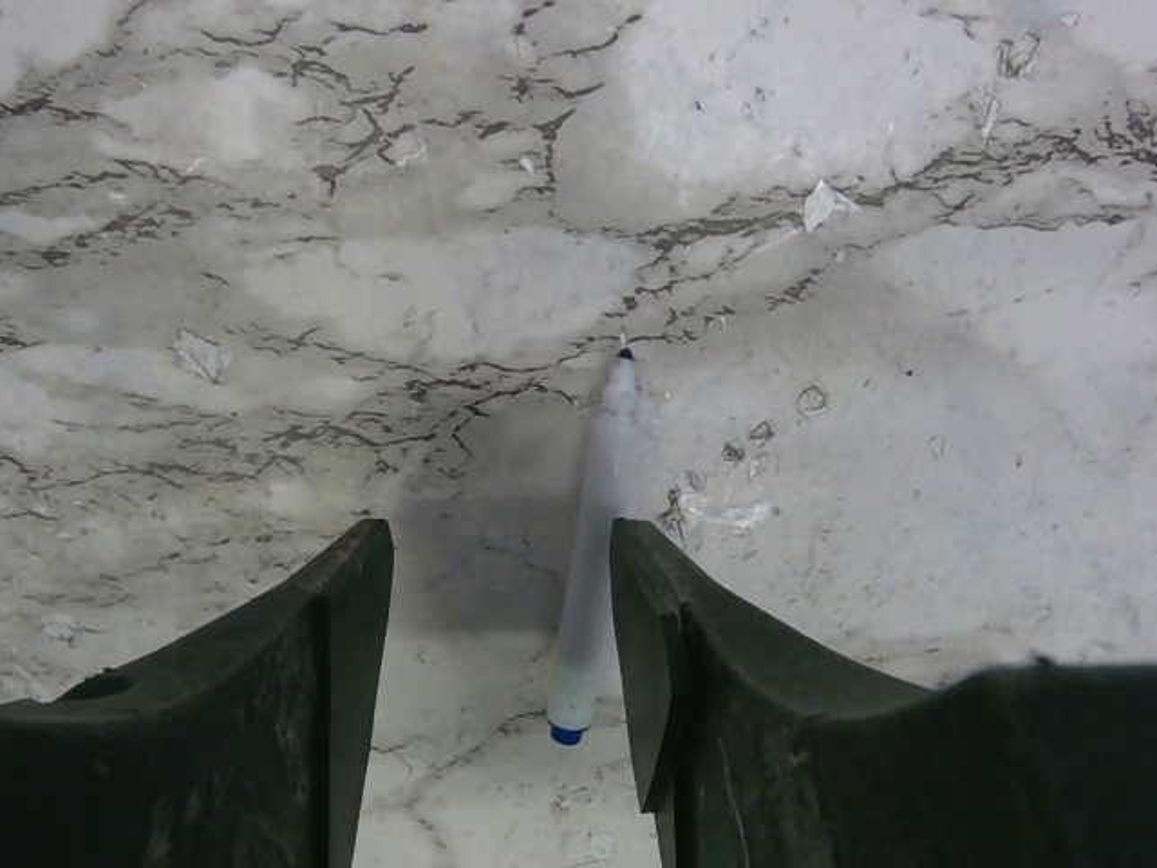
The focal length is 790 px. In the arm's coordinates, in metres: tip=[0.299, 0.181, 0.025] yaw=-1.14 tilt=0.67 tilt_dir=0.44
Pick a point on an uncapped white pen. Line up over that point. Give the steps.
Uncapped white pen: at (590, 543)
Where the gripper would land: (505, 515)
Offset right in the picture ≈ 0.017 m
Offset up in the picture ≈ -0.006 m
Picture right, in the arm's axes = (cos(yaw), sin(yaw)) = (cos(-1.14), sin(-1.14)) = (0.418, -0.909)
Picture up, in the arm's axes = (-sin(yaw), cos(yaw)) = (0.909, 0.418)
Move = offset right × picture right + offset up × picture up = 0.017 × (0.418, -0.909) + (-0.006) × (0.909, 0.418) = (0.002, -0.018) m
Target = tip + move = (0.299, 0.181) + (0.002, -0.018) = (0.301, 0.163) m
Length of the move = √(0.002² + (-0.018)²) = 0.018 m
Lined up before moving (within 0.02 m)? 0.018 < 0.02, so yes
